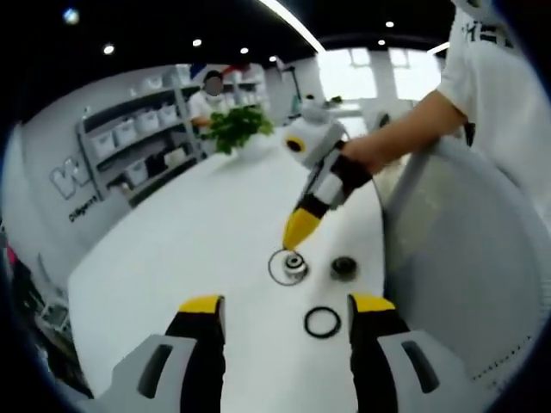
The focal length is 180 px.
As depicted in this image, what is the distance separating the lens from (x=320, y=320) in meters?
0.204

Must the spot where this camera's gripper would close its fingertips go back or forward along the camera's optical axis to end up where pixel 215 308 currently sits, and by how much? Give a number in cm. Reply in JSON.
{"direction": "back", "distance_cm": 2.7}

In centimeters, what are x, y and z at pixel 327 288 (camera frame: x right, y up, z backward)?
(6.5, -11.0, -24.2)

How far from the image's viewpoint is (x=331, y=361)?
153 millimetres

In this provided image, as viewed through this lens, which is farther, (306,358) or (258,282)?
(258,282)

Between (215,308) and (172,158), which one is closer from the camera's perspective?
(215,308)

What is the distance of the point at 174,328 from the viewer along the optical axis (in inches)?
2.53

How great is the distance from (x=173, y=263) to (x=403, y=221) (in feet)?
1.605

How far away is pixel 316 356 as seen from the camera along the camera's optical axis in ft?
0.535

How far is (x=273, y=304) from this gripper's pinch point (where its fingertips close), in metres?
0.147

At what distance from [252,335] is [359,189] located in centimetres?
40.7

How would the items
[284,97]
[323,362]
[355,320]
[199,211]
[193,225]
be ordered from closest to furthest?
[355,320]
[323,362]
[193,225]
[199,211]
[284,97]

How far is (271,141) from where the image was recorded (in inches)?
47.75

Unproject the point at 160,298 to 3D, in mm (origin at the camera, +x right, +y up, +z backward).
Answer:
(-242, -172, -276)

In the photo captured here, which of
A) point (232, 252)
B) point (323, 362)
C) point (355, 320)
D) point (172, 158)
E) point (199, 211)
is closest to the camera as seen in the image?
point (355, 320)

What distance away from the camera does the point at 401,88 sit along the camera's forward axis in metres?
3.119

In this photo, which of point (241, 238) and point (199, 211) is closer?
point (241, 238)

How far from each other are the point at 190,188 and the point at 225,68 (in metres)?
3.800

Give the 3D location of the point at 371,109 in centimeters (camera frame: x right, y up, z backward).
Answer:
(232.2, 267.7, -382.4)

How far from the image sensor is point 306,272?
276 mm

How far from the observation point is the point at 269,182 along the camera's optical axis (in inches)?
23.85

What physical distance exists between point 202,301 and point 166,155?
2619 mm

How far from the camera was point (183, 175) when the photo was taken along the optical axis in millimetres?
1097

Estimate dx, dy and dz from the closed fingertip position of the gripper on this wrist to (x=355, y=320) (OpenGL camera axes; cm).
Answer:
(3.5, 0.2, 3.7)

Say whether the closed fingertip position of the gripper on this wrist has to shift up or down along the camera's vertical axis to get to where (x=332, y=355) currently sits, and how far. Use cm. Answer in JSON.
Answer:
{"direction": "down", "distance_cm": 10.8}

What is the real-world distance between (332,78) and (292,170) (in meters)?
4.802

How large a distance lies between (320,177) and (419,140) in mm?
191
